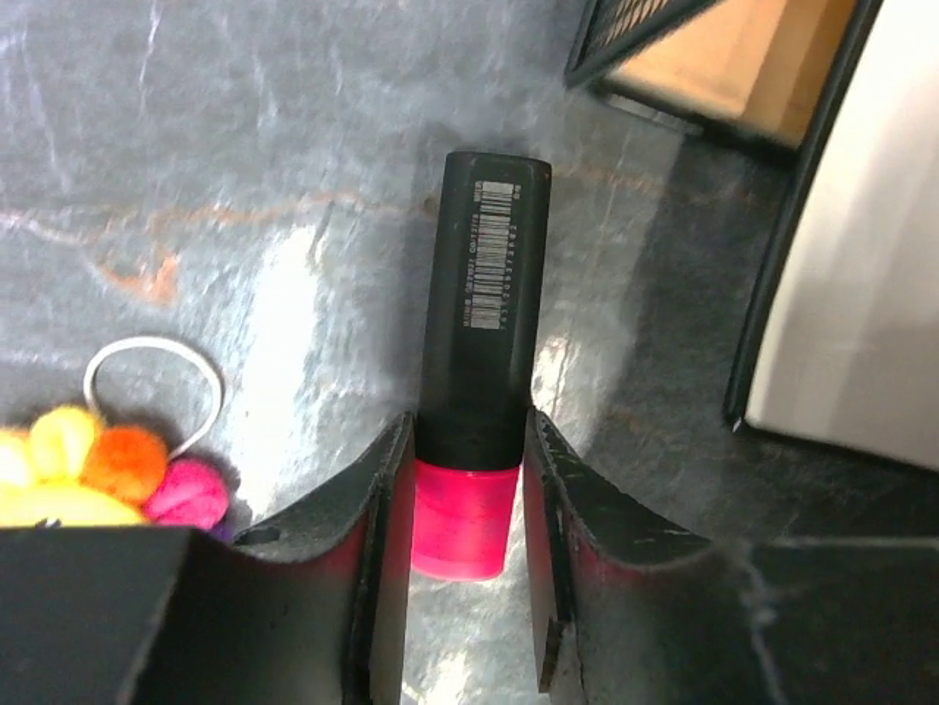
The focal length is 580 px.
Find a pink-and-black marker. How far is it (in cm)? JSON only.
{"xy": [493, 197], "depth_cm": 12.6}
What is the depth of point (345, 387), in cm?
14.8
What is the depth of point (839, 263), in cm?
11.5
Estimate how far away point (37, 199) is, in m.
0.128
